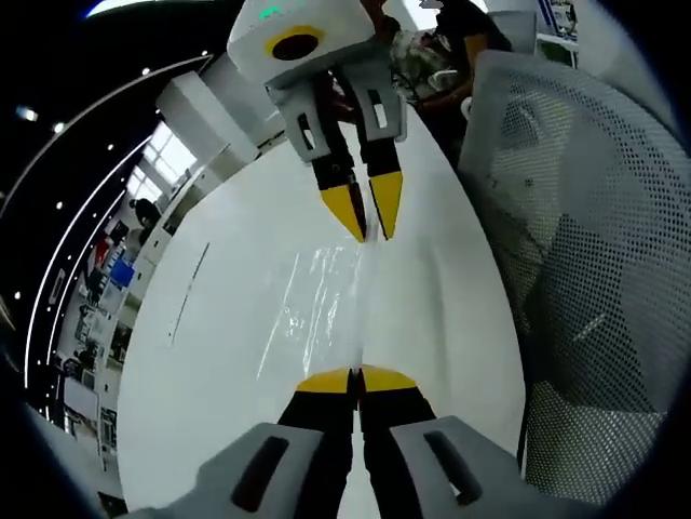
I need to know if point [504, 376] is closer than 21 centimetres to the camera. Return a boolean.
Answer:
True
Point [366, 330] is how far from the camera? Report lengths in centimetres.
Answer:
20.8 centimetres.
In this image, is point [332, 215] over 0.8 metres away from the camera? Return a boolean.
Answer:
False
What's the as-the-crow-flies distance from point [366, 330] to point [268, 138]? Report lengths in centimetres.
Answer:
492.1 centimetres.
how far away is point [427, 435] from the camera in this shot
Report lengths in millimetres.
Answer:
52 millimetres.
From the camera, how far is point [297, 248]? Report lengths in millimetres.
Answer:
329 millimetres.
